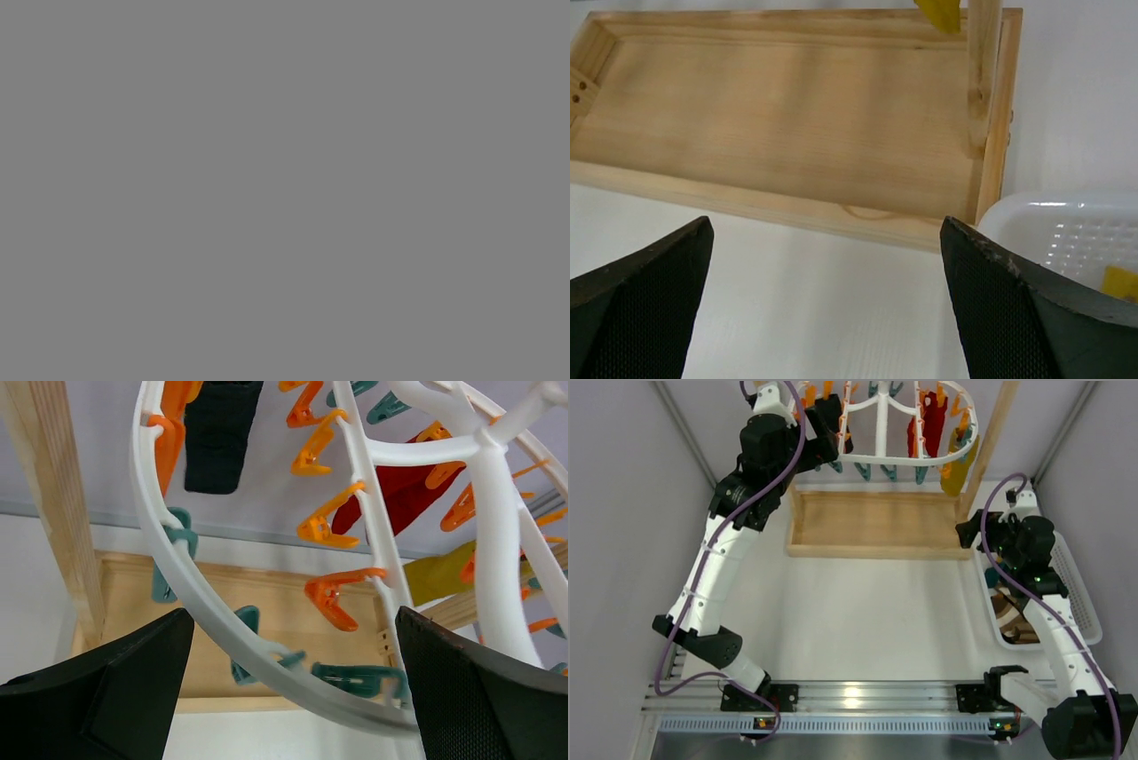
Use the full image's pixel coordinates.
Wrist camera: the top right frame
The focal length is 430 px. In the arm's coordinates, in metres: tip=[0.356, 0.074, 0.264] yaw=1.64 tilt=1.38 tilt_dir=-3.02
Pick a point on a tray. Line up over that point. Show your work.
Tray: pixel (782, 120)
Going straight down, the gripper lands at: (906, 326)
Gap right in the image ≈ -0.121 m
Gap up in the image ≈ 0.222 m
Image right, in the arm's axes = (cos(yaw), sin(yaw)) = (cos(1.64), sin(1.64)) = (-0.069, 0.998)
Image up, in the arm's axes = (-sin(yaw), cos(yaw)) = (-0.998, -0.069)
Move = gap right × image right + gap up × image up = -0.121 × (-0.069, 0.998) + 0.222 × (-0.998, -0.069) = (-0.213, -0.136) m
Goal = tip + move = (0.356, 0.074) + (-0.213, -0.136) = (0.143, -0.062) m
Distance to move = √((-0.213)² + (-0.136)²) = 0.253 m
Already lined up (within 0.02 m)? 0.253 ≥ 0.02, so no
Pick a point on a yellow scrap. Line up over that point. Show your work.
Yellow scrap: pixel (1134, 283)
Going straight down, the gripper lands at: (906, 326)
Gap right in the image ≈ 0.164 m
Gap up in the image ≈ 0.015 m
Image right, in the arm's axes = (cos(yaw), sin(yaw)) = (cos(1.64), sin(1.64)) = (-0.069, 0.998)
Image up, in the arm's axes = (-sin(yaw), cos(yaw)) = (-0.998, -0.069)
Move = gap right × image right + gap up × image up = 0.164 × (-0.069, 0.998) + 0.015 × (-0.998, -0.069) = (-0.026, 0.163) m
Goal = tip + move = (0.356, 0.074) + (-0.026, 0.163) = (0.330, 0.237) m
Distance to move = √((-0.026)² + 0.163²) = 0.165 m
Already lined up (within 0.02 m)? 0.165 ≥ 0.02, so no
